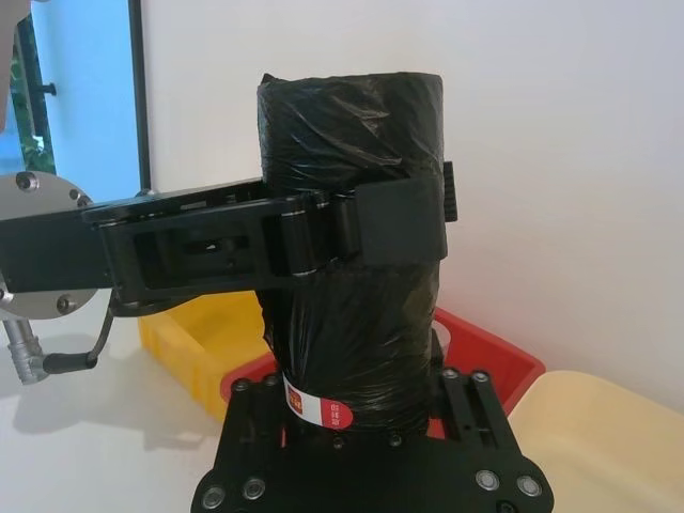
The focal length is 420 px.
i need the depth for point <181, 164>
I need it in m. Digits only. 0.838
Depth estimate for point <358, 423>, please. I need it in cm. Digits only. 12.2
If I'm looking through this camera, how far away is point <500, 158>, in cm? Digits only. 42.9
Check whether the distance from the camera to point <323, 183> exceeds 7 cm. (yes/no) Yes.
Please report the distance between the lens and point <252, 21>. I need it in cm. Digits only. 61.2
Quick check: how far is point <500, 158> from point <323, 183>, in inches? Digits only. 14.7
